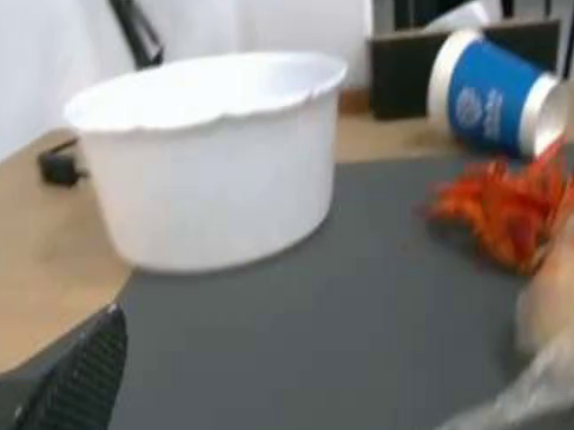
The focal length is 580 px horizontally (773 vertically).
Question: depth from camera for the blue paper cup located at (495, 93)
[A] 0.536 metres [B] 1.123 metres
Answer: A

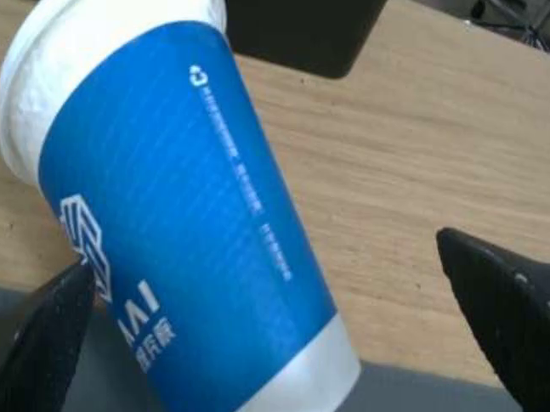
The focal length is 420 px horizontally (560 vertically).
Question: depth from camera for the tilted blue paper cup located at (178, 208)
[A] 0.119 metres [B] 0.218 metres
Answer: A

